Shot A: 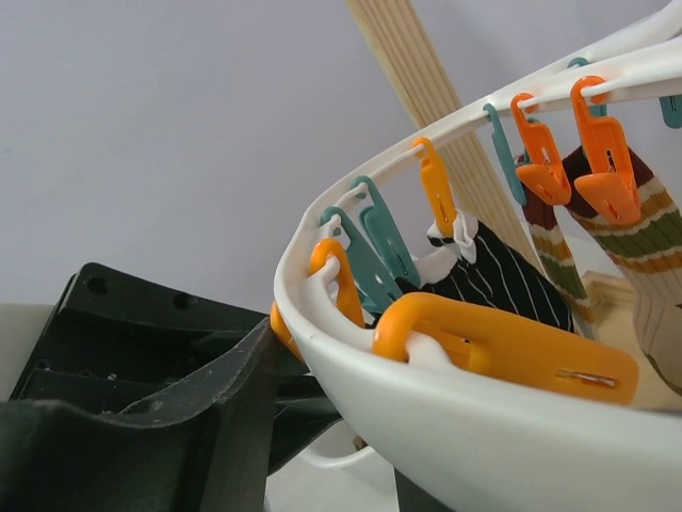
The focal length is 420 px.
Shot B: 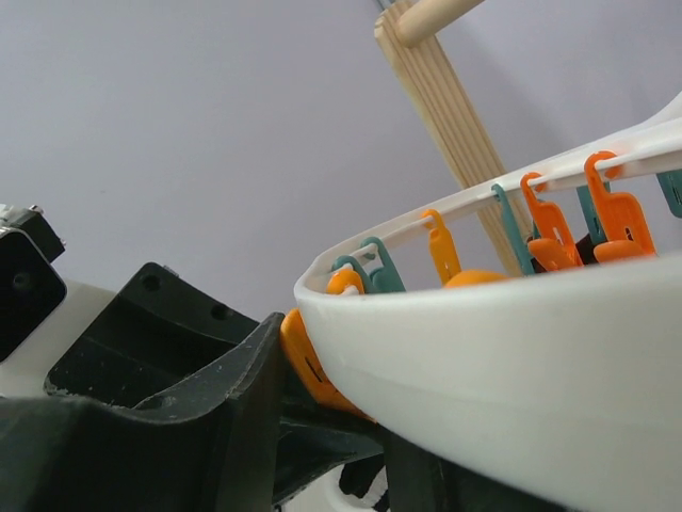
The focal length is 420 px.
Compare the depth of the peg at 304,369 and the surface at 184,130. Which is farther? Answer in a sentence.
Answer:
I'd go with the surface at 184,130.
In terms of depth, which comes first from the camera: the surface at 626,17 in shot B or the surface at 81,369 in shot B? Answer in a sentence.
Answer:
The closer one is the surface at 81,369 in shot B.
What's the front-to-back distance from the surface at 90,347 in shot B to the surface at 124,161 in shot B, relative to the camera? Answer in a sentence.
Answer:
That's about 21 inches.
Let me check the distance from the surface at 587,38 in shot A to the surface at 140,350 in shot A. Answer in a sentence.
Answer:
The distance is about 21 inches.
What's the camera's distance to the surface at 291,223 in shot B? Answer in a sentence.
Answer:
Its depth is about 30 inches.
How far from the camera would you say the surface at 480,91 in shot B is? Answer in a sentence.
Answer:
It's roughly 27 inches from the lens.
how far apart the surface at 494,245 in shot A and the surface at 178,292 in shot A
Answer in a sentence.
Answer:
I get 6 inches.
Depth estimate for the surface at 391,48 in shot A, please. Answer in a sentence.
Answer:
I'd say 14 inches.
